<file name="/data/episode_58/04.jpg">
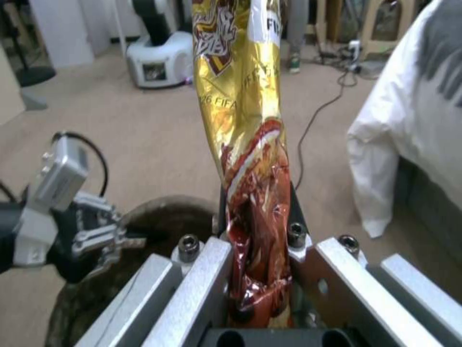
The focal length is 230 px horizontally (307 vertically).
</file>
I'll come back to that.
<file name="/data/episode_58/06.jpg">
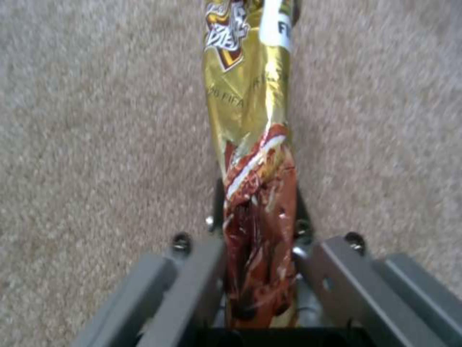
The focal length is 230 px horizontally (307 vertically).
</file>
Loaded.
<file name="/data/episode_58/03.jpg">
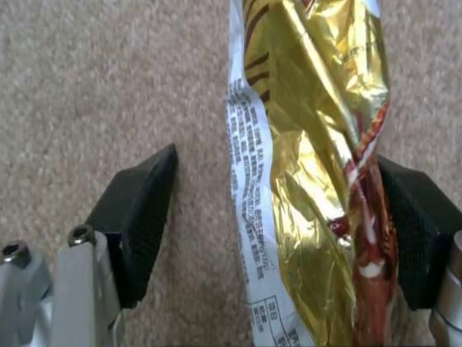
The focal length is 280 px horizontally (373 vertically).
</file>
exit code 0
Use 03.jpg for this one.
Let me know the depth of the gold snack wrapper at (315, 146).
0.10 m
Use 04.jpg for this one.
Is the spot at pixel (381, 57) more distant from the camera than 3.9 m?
no
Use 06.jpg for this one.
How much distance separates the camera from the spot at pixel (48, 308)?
0.12 m
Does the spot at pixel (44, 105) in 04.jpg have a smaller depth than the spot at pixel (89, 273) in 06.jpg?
no
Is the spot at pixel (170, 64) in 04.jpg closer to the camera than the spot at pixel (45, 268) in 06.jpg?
no
